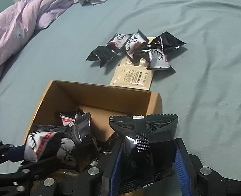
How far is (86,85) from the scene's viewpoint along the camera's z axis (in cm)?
21.0

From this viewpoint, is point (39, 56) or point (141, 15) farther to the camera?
point (39, 56)

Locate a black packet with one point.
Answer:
(146, 138)

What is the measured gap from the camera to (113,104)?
22.7 centimetres

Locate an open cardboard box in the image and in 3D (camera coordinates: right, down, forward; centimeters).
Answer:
(54, 96), at (-11.1, -0.3, 24.1)

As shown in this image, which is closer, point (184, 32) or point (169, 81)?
point (169, 81)

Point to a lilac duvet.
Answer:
[4,33]

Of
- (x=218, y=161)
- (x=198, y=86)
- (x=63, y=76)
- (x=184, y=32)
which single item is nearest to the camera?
(x=218, y=161)

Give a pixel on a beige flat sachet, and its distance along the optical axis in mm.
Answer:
(131,78), 279 mm

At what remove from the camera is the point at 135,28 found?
0.377 metres

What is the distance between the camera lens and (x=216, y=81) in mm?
223

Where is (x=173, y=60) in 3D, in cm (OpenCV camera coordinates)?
(9.9, -7.3, 27.7)

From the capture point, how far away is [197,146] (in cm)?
18.3

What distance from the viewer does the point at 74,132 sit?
7.02 inches

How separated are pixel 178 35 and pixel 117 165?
320 mm

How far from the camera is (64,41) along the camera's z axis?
0.474 metres

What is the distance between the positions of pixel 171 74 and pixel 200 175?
21.9 cm

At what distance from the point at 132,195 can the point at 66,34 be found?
53.9 centimetres

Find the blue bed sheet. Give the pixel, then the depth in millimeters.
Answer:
(236, 83), 207 millimeters

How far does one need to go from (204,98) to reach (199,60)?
0.086 meters

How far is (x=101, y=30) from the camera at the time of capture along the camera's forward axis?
428 millimetres

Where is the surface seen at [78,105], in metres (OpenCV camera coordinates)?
(-0.079, 0.014, 0.280)
